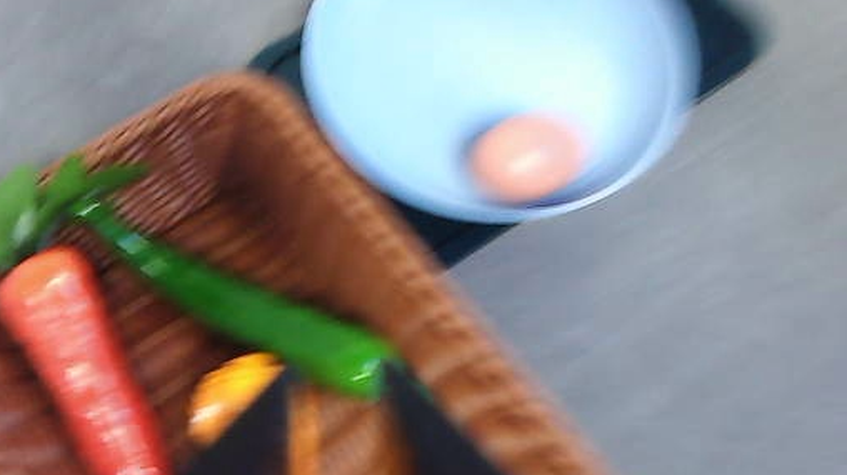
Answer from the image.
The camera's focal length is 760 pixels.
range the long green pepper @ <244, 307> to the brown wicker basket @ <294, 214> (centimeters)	5.6
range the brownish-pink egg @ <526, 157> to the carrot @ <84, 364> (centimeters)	22.8
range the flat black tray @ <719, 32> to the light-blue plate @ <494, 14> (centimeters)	13.3
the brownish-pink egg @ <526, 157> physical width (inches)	2.1
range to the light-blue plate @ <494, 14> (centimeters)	45.8
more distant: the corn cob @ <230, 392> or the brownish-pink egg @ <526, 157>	brownish-pink egg
